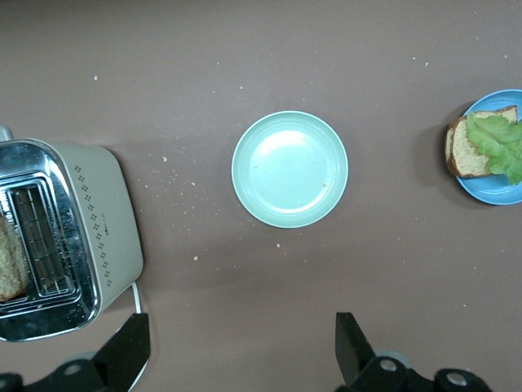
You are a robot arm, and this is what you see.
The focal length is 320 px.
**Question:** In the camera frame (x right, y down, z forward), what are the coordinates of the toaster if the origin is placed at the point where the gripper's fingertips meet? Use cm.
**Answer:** (-22.9, -6.1, 21.6)

